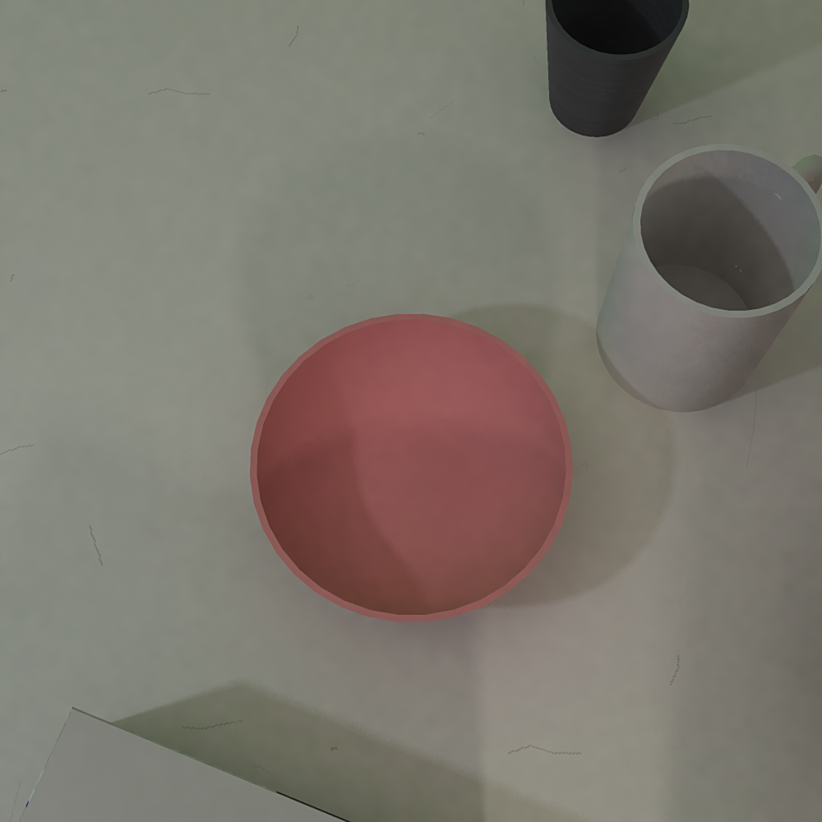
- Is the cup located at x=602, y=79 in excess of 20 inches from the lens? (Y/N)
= Y.
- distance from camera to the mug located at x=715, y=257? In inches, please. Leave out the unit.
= 24
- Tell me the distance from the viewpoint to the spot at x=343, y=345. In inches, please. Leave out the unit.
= 23
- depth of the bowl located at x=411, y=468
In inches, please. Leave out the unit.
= 24
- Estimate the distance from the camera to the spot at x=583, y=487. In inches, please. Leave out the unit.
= 24
